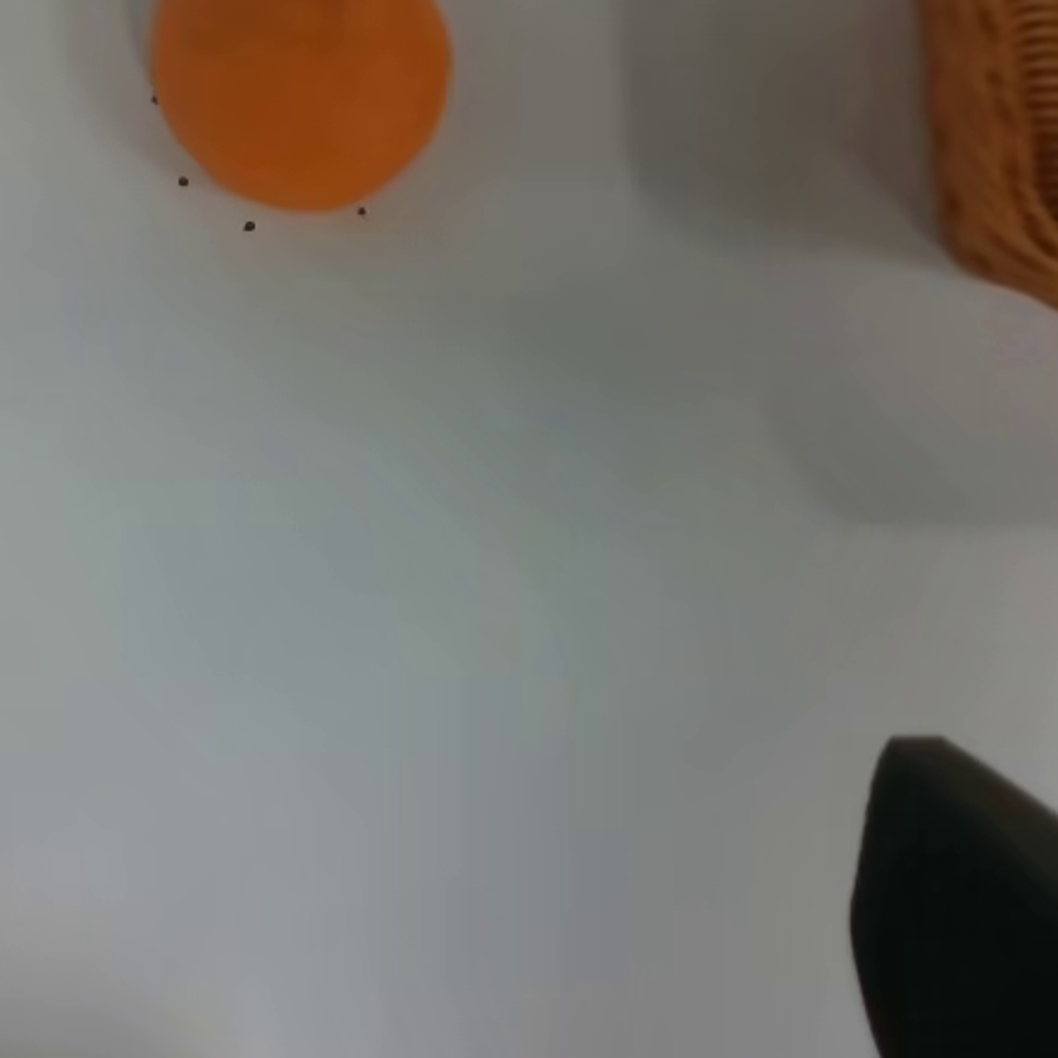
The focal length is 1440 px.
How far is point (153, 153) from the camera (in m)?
0.433
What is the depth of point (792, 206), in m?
0.443
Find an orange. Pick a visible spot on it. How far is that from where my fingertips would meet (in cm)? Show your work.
Where the fingertips would meet: pixel (422, 847), depth ≈ 12.4 cm
Orange: pixel (301, 63), depth ≈ 40.2 cm
Ahead = object depth − fingertip depth = 40.2 − 12.4 = 27.8 cm
Right of the fingertips ≈ -2.6 cm
Down from the fingertips ≈ -15.0 cm
Straight-line distance = √(ahead² + right² + down²) = √(27.8² + (-2.6)² + (-15.0)²) = 31.7 cm
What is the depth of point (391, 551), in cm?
41.9
